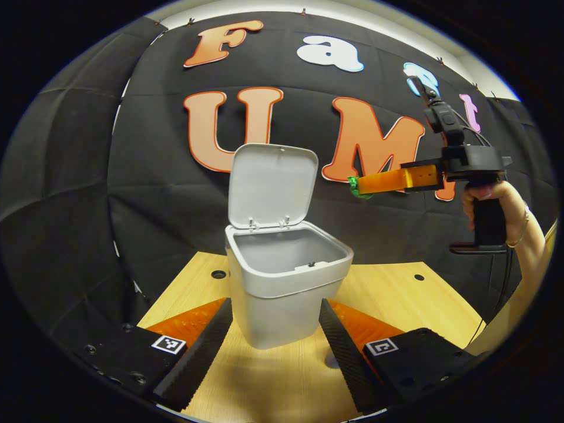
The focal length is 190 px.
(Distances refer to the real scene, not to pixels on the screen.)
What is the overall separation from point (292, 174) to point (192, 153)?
1.170 feet

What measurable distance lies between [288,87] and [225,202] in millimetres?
477

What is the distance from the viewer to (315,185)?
23.11 inches

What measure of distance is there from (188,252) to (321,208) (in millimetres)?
586

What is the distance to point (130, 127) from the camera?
1.393 feet

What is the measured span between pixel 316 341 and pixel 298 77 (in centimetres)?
84.9

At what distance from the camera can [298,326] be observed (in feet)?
1.102

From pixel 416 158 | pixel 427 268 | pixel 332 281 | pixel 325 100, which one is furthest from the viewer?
pixel 427 268

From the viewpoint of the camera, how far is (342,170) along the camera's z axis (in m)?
0.557

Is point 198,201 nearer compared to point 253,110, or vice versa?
point 253,110

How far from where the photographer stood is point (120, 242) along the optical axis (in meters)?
0.562

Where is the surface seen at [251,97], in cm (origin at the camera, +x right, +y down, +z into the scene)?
(-8.4, -38.0, 45.2)

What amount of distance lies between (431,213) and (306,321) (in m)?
0.734

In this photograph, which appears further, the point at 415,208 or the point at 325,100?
the point at 415,208

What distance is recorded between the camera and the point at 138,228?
1.918 ft

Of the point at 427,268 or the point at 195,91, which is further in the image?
the point at 427,268

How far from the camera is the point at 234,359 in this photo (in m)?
0.294

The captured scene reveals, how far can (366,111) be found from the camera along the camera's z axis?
47.3 centimetres

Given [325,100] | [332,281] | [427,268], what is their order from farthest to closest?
[427,268] → [325,100] → [332,281]

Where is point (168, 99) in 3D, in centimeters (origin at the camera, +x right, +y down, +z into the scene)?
(-37.1, -43.4, 44.0)

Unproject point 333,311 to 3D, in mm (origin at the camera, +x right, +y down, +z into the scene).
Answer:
(40, 84, 119)

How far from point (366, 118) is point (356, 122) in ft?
0.131

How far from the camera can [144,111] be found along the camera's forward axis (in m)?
0.424
